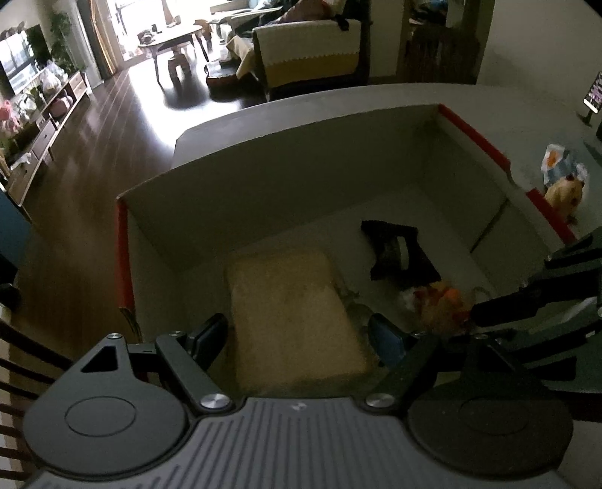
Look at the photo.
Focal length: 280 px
(1) Say the depth of the point at (271,127). Answer in a sentence.
Solution: Looking through the camera, the point at (271,127) is about 37.2 centimetres away.
(2) Is the point at (308,113) less than 90 centimetres from the camera?
Solution: yes
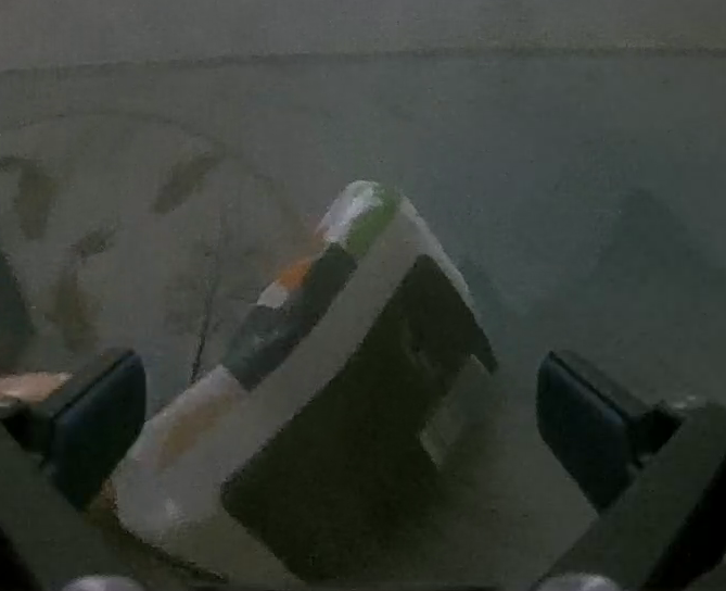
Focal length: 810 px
(3) Say the depth of the point at (226,85). Answer in a sentence.
Solution: Looking through the camera, the point at (226,85) is about 31.4 centimetres away.
(4) Is the point at (27,218) less than 57 centimetres from the camera?
Solution: yes
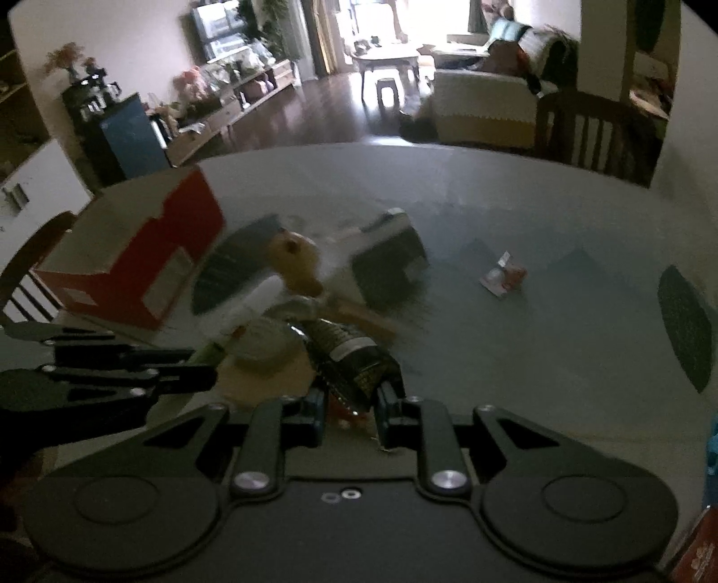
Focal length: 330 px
(5) Say the depth of the point at (180,367). Answer in a sentence.
Solution: Looking through the camera, the point at (180,367) is about 18.1 centimetres away.
(6) Is the point at (112,85) less than 93 centimetres from the camera?
Solution: no
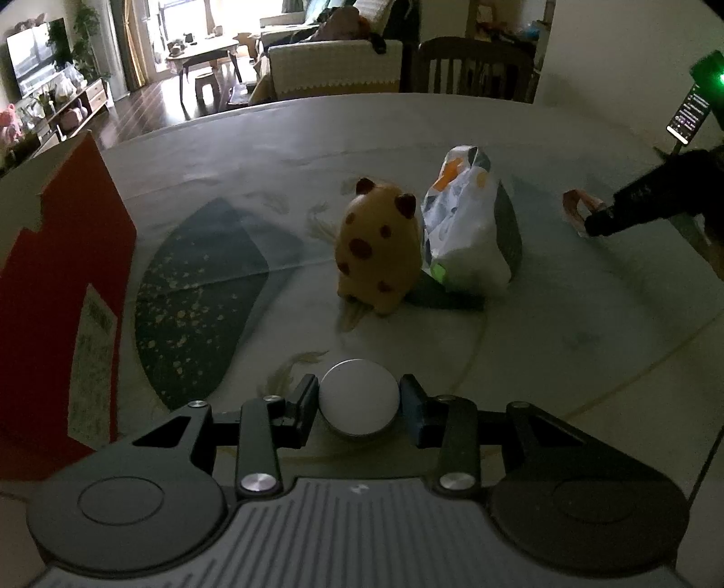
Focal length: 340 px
(7) Say the depth of the point at (255,426). Answer in a sentence.
Solution: Looking through the camera, the point at (255,426) is about 8.6 centimetres away.
(8) Is the point at (89,196) less than 10 centimetres from the camera?
Solution: no
